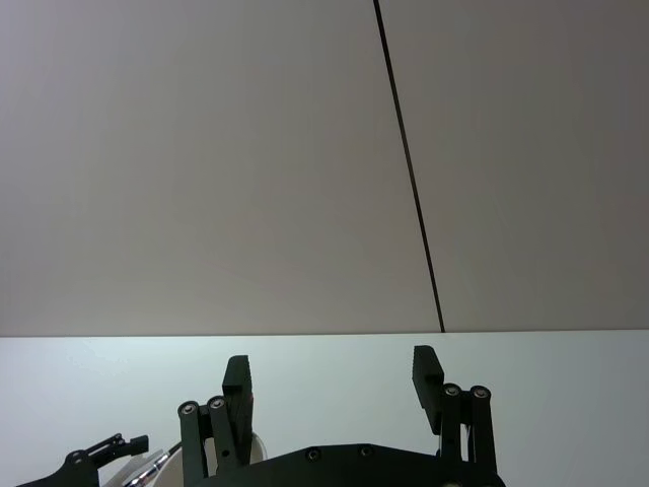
Point <168, 246> is at a depth of 57.3 centimeters.
When point <160, 15> and point <247, 201> are compared by camera distance, the farther is point <247, 201>.
By my estimate, point <351, 64> is 36.4 centimeters from the camera.
Of the pair point <383, 107> and point <333, 417>, the one farther out is point <333, 417>.
Point <578, 45> appears at a camera distance of 29.8 centimeters.
The Euclidean distance from point <247, 201> to point <333, 417> measures 27.1 centimeters.
